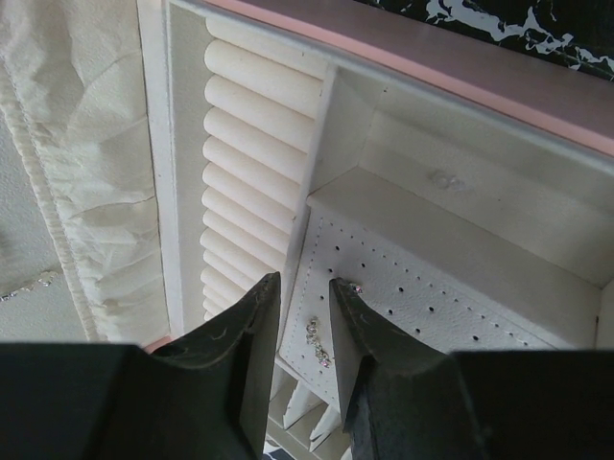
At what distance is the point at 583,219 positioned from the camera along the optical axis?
11.8 centimetres

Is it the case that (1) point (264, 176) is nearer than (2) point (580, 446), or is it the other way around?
(2) point (580, 446)

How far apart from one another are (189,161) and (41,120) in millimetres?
56

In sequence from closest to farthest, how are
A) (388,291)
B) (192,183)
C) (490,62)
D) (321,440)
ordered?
(490,62), (388,291), (192,183), (321,440)

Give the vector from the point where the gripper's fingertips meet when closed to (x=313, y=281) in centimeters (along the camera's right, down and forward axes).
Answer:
(0.4, 0.1, 1.0)

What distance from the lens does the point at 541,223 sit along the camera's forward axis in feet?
0.41

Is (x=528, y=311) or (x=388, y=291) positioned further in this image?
(x=388, y=291)

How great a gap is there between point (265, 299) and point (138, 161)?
0.10m

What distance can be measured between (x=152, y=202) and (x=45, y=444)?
0.582 ft

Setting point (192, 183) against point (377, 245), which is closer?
point (377, 245)

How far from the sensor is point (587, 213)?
11.7cm

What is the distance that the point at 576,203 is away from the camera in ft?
0.39

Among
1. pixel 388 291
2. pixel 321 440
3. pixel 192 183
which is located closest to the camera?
pixel 388 291

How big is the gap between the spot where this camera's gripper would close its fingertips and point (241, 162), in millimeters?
59

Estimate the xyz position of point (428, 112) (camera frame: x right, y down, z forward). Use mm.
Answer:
(42, -43, 131)

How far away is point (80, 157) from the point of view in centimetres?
15.3

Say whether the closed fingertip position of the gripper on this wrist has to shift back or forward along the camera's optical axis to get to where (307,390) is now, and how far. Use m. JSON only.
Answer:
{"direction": "forward", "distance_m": 0.062}

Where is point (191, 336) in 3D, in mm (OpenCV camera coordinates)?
(-26, 23, 82)

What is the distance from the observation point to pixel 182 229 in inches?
7.66

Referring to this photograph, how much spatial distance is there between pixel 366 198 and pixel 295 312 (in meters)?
0.07

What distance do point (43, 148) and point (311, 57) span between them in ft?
0.36

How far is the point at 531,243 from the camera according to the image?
13.1 cm

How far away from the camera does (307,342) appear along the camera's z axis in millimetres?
180

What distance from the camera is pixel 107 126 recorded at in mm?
154

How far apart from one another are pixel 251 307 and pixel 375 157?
0.08 meters

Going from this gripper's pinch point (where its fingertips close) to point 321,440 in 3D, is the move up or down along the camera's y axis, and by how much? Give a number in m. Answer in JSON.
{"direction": "down", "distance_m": 0.107}

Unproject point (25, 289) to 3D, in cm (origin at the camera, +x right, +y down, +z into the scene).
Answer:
(-13.3, 2.7, 17.4)
